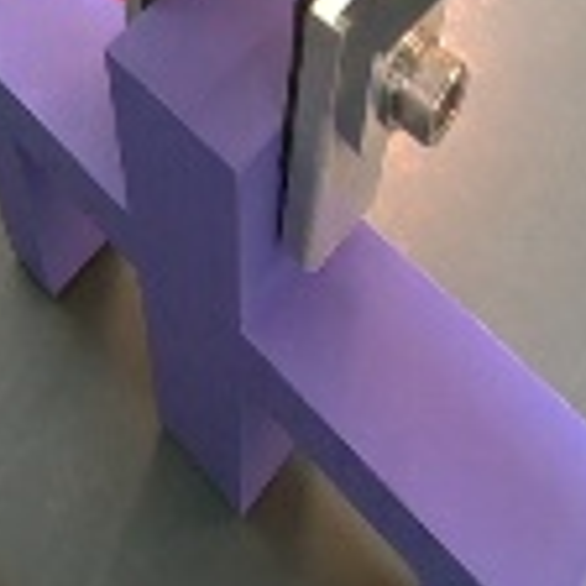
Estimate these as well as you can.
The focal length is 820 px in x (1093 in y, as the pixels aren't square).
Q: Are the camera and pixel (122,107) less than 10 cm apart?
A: no
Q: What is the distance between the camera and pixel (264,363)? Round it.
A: Around 16 cm.
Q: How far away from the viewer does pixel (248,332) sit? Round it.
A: 16 cm or so.
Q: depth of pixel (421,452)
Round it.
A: 15 cm.
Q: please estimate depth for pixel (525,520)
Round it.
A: About 15 cm from the camera.
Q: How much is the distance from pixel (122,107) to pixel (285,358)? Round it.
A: 5 cm or so.
